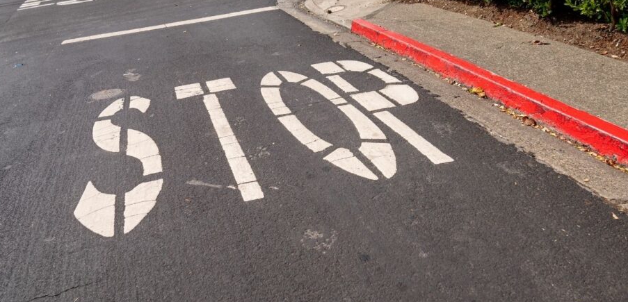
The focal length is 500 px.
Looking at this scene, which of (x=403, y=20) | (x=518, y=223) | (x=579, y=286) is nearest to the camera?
(x=579, y=286)

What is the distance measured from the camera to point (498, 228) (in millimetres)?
3241

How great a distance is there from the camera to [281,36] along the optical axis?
8478 mm

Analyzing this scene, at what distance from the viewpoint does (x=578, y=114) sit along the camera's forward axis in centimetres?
434

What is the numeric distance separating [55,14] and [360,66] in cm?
950

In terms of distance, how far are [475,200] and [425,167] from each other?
59cm

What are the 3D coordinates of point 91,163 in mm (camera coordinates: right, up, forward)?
(-2020, -113, 4584)

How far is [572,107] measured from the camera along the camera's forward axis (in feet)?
14.9

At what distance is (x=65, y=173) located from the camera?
4.48 m

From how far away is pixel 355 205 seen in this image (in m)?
3.61

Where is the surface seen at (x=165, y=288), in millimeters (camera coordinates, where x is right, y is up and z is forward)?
(-879, -818, 2991)

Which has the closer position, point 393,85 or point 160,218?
point 160,218

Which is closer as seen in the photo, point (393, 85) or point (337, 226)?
point (337, 226)

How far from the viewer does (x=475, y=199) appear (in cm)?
357

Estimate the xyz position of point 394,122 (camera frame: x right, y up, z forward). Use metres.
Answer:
(0.79, 0.28, 4.85)

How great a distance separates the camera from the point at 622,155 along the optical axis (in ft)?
12.7

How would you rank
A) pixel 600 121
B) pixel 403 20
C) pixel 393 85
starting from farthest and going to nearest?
1. pixel 403 20
2. pixel 393 85
3. pixel 600 121

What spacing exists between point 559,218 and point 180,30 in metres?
8.09

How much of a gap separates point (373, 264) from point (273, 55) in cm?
495

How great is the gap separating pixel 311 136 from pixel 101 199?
187 centimetres

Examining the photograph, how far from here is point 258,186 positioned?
156 inches

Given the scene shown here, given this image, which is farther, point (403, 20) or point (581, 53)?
point (403, 20)

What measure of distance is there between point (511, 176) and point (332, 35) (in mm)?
5184
